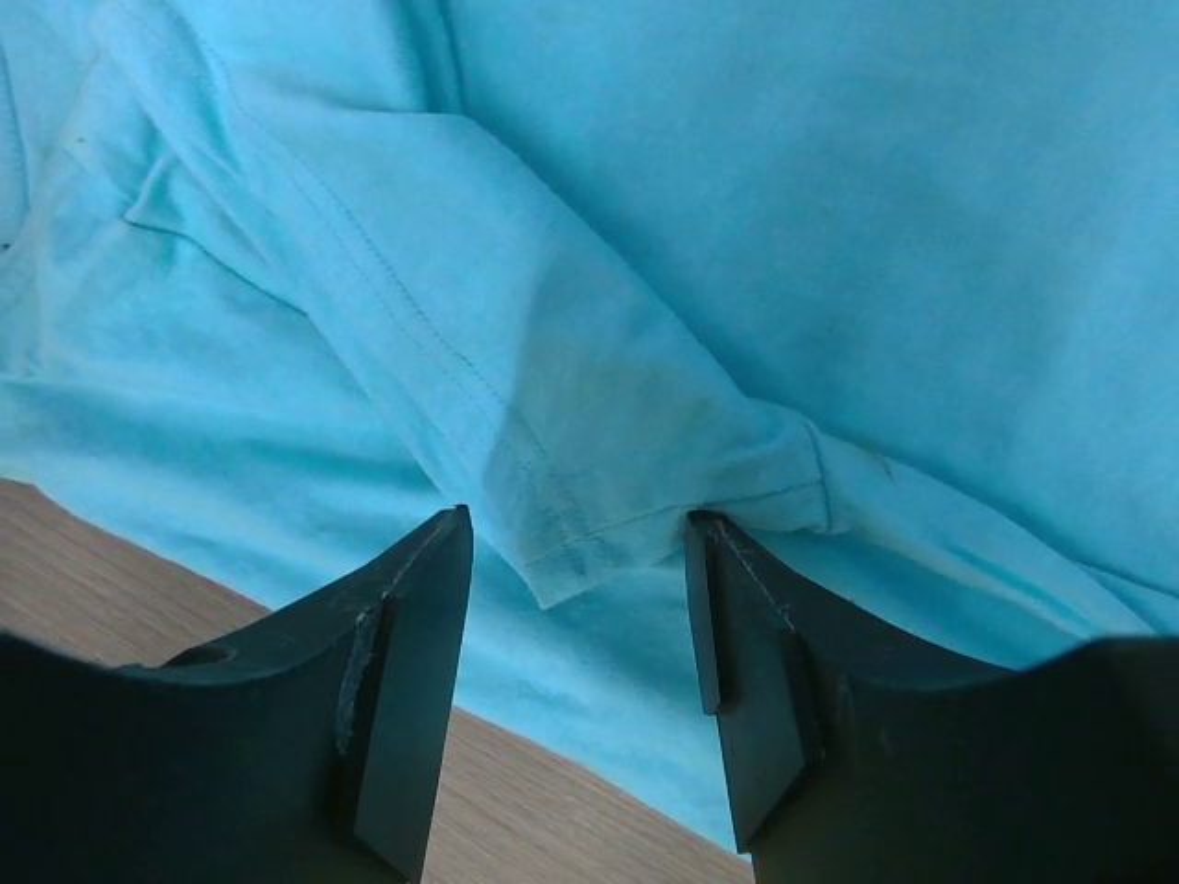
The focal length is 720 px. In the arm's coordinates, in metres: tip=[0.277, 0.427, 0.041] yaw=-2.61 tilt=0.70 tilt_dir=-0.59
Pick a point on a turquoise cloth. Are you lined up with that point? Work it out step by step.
Turquoise cloth: pixel (583, 271)
Spot straight below the gripper: (589, 518)
Offset right in the image: about -0.001 m
Offset up in the image: about 0.052 m
Image right, in the arm's axes = (cos(yaw), sin(yaw)) = (cos(-2.61), sin(-2.61)) = (-0.862, -0.507)
Image up, in the arm's axes = (-sin(yaw), cos(yaw)) = (0.507, -0.862)
Move = offset right * image right + offset up * image up = -0.001 * (-0.862, -0.507) + 0.052 * (0.507, -0.862) = (0.027, -0.044) m
Target = tip + move = (0.277, 0.427) + (0.027, -0.044) = (0.304, 0.383) m
Length of the move = sqrt(0.027^2 + (-0.044)^2) = 0.052 m
Lined up (within 0.02 m)? 0.052 >= 0.02, so no
